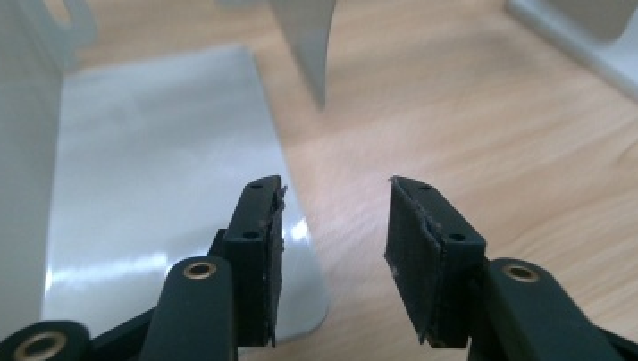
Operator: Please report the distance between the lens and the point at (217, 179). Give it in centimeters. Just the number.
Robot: 14.4
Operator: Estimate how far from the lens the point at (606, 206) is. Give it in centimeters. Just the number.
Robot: 14.9
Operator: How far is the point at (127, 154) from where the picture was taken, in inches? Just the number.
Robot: 5.8
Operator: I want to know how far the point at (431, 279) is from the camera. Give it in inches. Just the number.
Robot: 3.0
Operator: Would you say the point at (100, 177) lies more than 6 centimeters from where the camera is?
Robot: Yes.
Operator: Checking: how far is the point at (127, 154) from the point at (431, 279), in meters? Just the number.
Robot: 0.124
